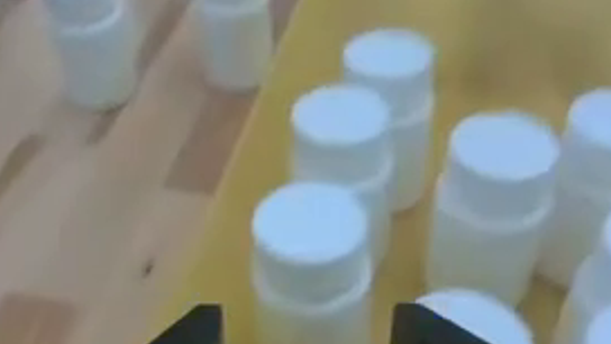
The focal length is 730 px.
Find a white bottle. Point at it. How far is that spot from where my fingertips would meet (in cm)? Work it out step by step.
Where the fingertips would meet: pixel (310, 331), depth ~ 10.9 cm
White bottle: pixel (497, 178), depth ~ 23.3 cm
Ahead = object depth - fingertip depth = 23.3 - 10.9 = 12.4 cm
Right of the fingertips ~ 7.2 cm
Down from the fingertips ~ -2.8 cm
Distance = sqrt(ahead**2 + right**2 + down**2) = sqrt(12.4**2 + 7.2**2 + (-2.8)**2) = 14.6 cm
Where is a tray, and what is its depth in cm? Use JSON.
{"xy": [542, 37], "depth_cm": 35.4}
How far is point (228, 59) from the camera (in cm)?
38.9
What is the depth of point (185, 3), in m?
0.485
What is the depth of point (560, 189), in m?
0.259
